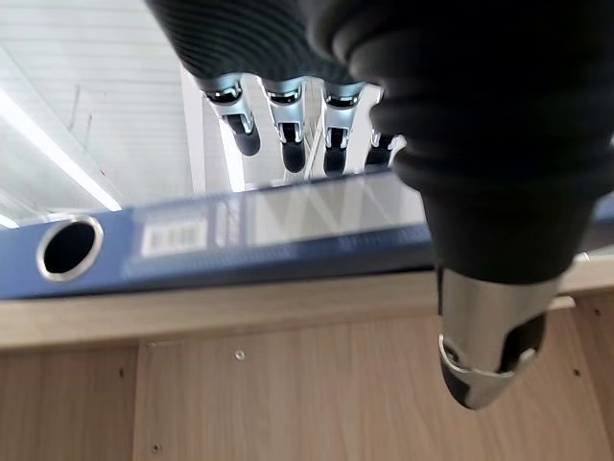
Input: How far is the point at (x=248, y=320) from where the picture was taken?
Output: 4.8 inches.
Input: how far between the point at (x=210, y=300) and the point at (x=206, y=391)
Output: 12.0 inches.
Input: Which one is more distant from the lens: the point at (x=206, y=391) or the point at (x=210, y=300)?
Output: The point at (x=206, y=391).
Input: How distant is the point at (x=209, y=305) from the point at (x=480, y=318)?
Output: 3.8 inches.
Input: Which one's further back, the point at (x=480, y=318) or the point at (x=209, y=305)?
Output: The point at (x=209, y=305).
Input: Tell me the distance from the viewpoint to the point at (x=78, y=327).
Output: 4.8 inches.
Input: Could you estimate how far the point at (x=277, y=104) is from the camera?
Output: 5.4 inches.
